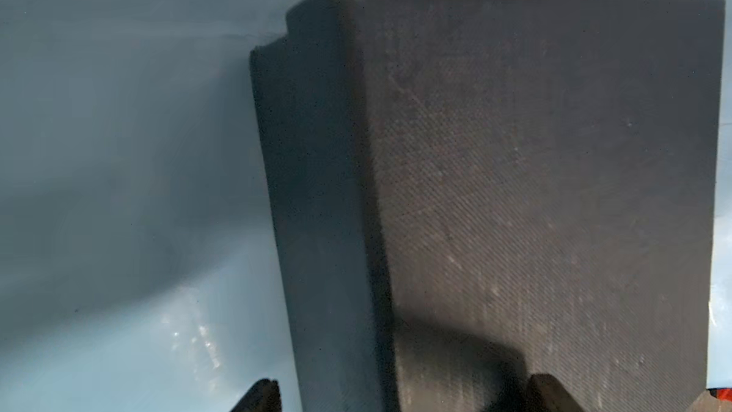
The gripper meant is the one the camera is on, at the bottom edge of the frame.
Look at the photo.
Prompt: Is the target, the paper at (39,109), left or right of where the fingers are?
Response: Pretty sure it's left.

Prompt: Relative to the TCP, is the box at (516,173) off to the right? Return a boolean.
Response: true

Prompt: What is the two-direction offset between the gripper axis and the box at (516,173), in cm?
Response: Aligning the claw with the box at (516,173) in the gripper's frame takes 2.3 cm to the right and 5.0 cm up.

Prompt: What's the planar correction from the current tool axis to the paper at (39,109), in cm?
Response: It's 8.7 cm to the left and 5.7 cm up in the gripper's frame.

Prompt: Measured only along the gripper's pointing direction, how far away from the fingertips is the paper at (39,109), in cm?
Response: Roughly 3.1 cm ahead of the tips.

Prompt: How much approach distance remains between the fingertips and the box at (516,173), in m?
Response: Roughly 0.014 m.

